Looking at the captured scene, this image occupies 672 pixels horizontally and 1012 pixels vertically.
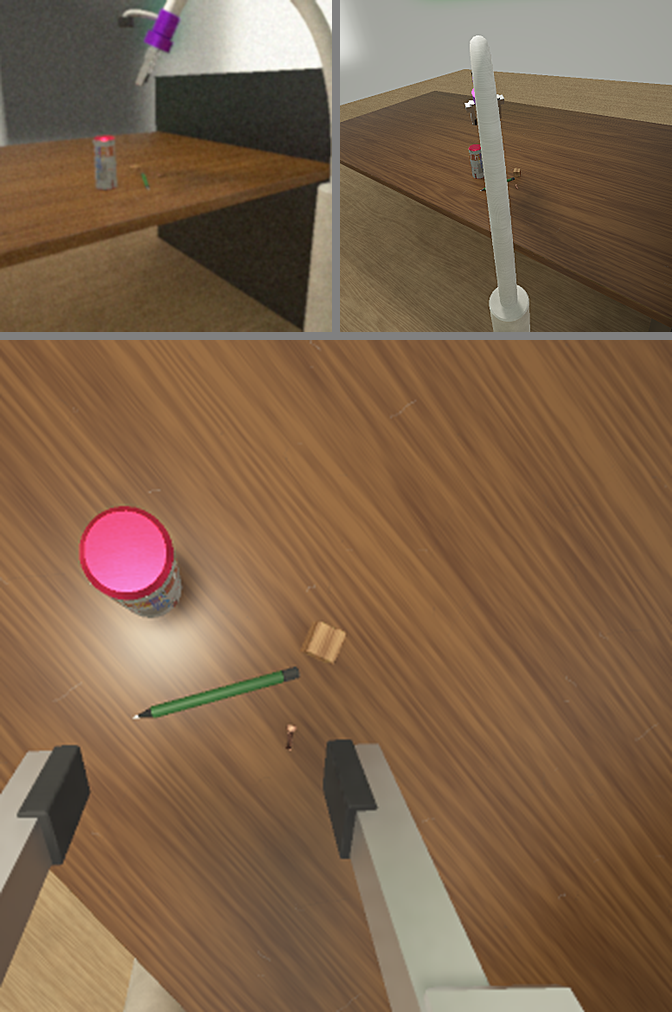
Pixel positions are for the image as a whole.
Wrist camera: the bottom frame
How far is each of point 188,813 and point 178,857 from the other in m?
0.04

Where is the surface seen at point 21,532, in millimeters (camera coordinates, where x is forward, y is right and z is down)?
(327, -260, -118)

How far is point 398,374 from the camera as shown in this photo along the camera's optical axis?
42.0 centimetres

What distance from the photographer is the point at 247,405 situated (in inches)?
14.95

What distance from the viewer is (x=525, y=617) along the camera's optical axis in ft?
1.54

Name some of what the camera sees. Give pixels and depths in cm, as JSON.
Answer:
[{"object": "can", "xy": [131, 560], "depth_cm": 23.5}, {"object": "block", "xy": [324, 641], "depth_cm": 38.5}, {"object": "pen", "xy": [220, 693], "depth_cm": 37.3}]

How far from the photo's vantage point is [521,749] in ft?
1.55

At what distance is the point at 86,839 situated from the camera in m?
0.35

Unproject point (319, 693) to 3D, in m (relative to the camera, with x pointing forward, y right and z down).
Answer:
(0.411, -0.019, 0.016)

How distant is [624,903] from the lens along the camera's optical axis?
0.52 meters

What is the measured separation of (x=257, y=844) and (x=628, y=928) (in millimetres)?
381

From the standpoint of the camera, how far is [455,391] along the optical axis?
1.433 feet

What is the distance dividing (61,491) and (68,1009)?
1.21 metres

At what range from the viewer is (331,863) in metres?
0.42
